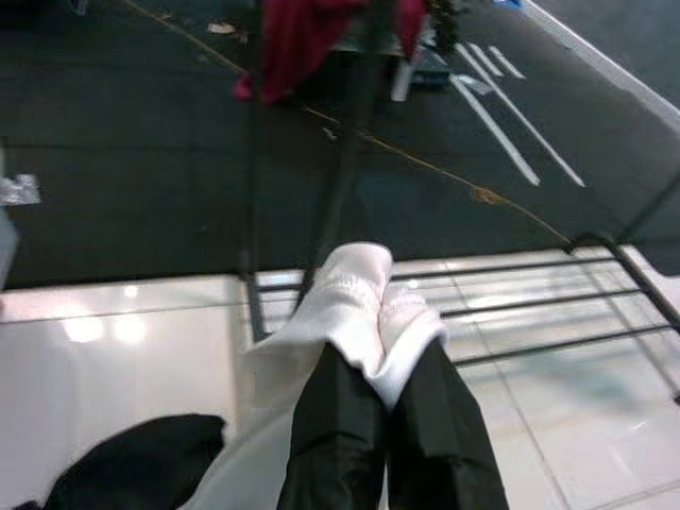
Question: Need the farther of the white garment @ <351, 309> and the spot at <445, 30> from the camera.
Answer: spot at <445, 30>

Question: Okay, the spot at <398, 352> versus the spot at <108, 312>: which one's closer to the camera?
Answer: spot at <398, 352>

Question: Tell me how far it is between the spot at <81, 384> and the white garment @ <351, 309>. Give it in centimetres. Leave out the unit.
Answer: 85.3

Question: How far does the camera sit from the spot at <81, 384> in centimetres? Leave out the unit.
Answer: 76.2

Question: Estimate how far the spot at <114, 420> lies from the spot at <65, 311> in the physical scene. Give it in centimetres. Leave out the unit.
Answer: 25.3

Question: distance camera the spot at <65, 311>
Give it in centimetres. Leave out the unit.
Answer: 84.1

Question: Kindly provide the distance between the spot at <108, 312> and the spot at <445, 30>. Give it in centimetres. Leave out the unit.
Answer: 112.7

